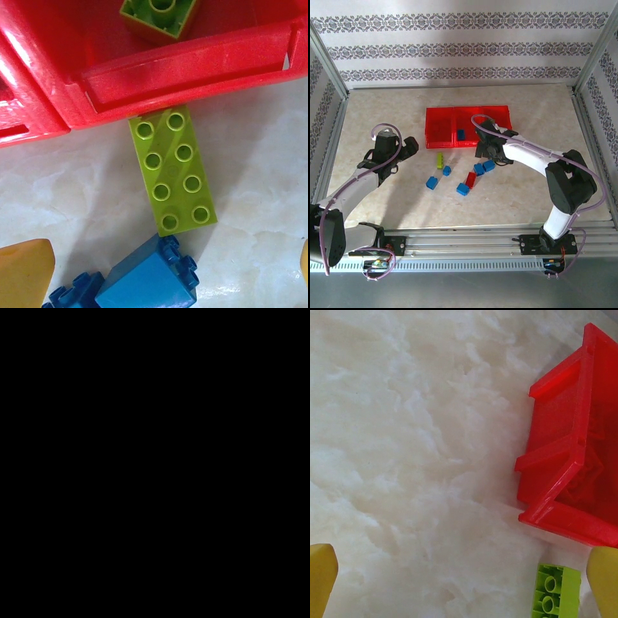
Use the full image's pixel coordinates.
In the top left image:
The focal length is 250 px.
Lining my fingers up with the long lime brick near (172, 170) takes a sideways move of 0.002 m to the left.
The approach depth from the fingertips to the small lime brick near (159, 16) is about 0.072 m.
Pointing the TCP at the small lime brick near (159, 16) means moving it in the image up.
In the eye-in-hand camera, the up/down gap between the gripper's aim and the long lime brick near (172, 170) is 0.010 m up.
